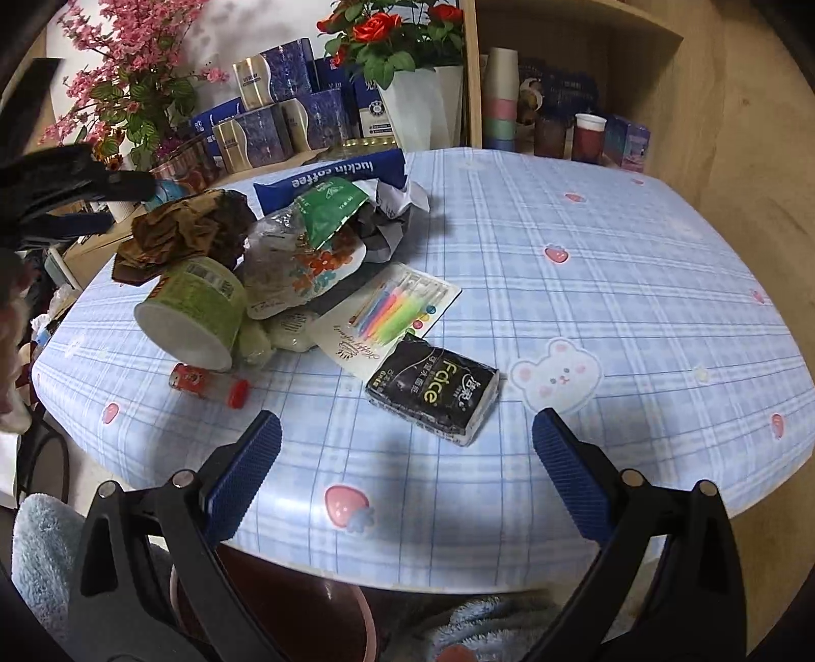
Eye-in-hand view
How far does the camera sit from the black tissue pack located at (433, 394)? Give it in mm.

Close to 170 mm.

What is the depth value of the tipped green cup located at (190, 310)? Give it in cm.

Around 16.1 cm.

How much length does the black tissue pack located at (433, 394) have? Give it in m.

Roughly 0.066 m at its longest.

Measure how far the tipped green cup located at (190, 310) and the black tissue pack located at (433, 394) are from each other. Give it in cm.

My estimate is 15.6 cm.

